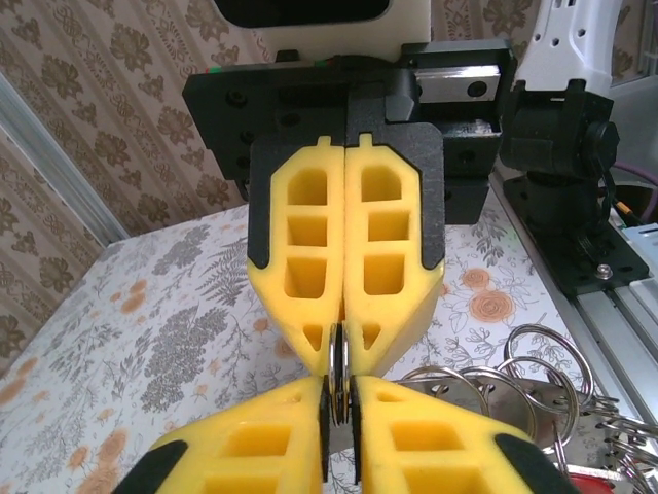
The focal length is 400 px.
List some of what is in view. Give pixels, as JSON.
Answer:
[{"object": "keyring", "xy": [338, 364]}]

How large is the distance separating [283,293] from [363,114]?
54 millimetres

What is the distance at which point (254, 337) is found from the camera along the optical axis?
450 mm

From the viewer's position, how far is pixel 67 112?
70.3cm

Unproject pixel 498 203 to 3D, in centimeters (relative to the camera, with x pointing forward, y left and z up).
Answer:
(49.0, -20.3, 5.4)

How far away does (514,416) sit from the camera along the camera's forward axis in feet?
0.849

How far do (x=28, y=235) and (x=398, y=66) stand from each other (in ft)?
2.574

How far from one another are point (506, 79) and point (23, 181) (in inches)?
33.01

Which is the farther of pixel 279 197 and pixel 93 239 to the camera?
pixel 93 239

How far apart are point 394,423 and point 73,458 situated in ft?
1.528

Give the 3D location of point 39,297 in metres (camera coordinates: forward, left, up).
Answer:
(0.681, 0.504, -0.086)

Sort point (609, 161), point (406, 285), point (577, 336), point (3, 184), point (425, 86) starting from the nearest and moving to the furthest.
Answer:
1. point (406, 285)
2. point (425, 86)
3. point (577, 336)
4. point (609, 161)
5. point (3, 184)

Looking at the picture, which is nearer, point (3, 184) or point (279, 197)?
point (279, 197)

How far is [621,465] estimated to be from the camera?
0.766 ft

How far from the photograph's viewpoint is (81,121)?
712 millimetres

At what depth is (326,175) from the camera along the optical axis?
10.9 cm

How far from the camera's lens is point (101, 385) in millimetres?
473

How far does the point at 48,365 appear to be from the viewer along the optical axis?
1.775 feet
